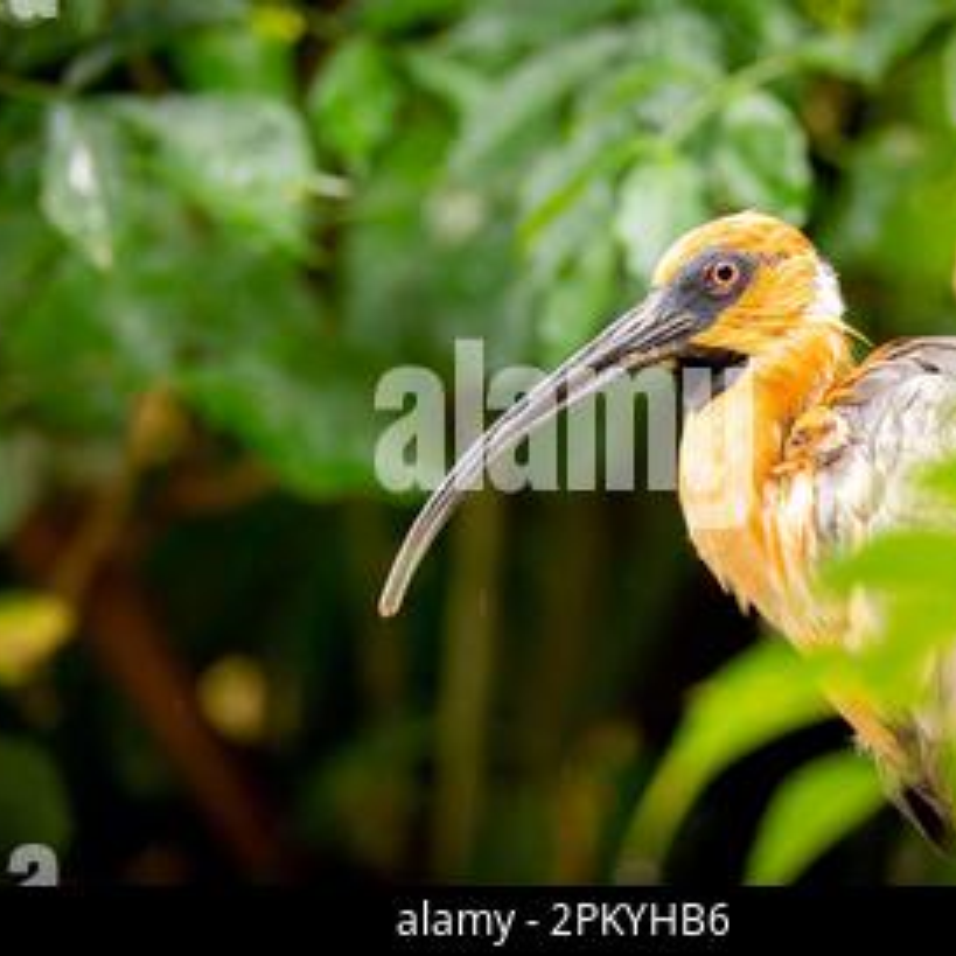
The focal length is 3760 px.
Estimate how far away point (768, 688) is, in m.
1.17
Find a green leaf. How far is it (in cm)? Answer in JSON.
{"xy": [719, 740], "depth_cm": 119.6}
